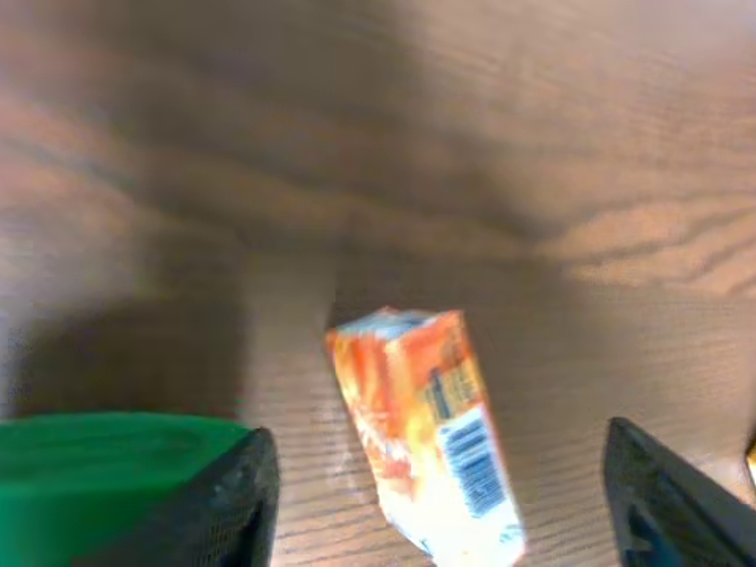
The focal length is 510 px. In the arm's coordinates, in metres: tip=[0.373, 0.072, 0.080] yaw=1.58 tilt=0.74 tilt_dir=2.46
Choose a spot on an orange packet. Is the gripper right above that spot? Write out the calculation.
Orange packet: pixel (429, 433)
Spot straight below the gripper: (301, 412)
Error right in the image ≈ 0.019 m
Error up in the image ≈ 0.000 m
Image right, in the arm's axes = (cos(yaw), sin(yaw)) = (cos(1.58), sin(1.58)) = (-0.009, 1.000)
Image up, in the arm's axes = (-sin(yaw), cos(yaw)) = (-1.000, -0.009)
Move = error right × image right + error up × image up = 0.019 × (-0.009, 1.000) + 0.000 × (-1.000, -0.009) = (0.000, 0.019) m
Goal = tip + move = (0.373, 0.072) + (0.000, 0.019) = (0.373, 0.091) m
Length of the move = √(0.000² + 0.019²) = 0.019 m
Lined up (within 0.02 m)? 0.019 < 0.02, so yes
